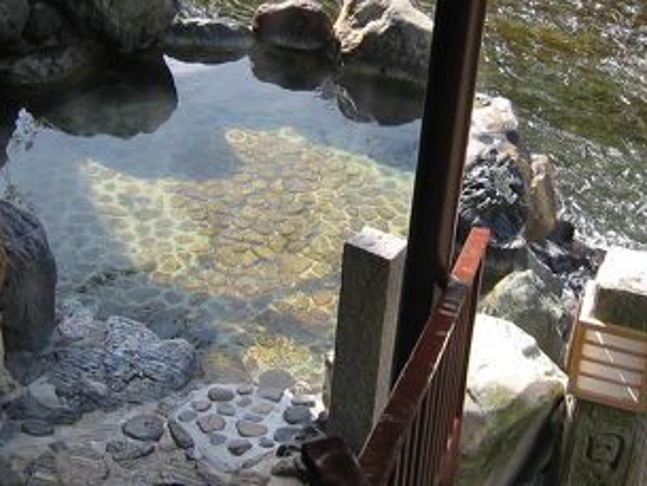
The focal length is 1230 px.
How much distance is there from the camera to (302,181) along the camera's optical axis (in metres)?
8.66

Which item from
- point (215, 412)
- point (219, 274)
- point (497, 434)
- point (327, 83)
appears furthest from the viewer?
point (327, 83)

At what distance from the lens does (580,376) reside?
15.6 feet

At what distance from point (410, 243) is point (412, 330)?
371 mm

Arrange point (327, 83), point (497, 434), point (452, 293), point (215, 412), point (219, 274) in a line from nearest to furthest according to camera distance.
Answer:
point (452, 293) → point (497, 434) → point (215, 412) → point (219, 274) → point (327, 83)

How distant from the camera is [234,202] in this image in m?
8.36

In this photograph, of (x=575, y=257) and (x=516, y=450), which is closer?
(x=516, y=450)

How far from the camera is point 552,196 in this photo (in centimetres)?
857

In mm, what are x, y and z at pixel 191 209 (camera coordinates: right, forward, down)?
(-873, 8239, -229)

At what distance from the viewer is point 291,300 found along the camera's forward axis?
291 inches

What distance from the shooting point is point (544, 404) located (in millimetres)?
5094

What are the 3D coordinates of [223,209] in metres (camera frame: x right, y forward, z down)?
(-0.66, 8.27, -0.23)

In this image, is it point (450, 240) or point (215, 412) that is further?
point (215, 412)

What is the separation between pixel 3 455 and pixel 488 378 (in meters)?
1.98

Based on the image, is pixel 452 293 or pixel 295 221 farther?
pixel 295 221

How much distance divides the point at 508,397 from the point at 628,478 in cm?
59

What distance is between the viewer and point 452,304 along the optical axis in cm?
387

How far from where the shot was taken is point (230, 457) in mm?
5552

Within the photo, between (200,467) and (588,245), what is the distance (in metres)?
4.14

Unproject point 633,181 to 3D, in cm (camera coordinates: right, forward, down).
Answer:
(241, 943, -47)

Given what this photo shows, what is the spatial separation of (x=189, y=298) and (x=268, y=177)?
157 cm

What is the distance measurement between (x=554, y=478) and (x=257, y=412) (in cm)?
152

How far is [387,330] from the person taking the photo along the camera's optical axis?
181 inches
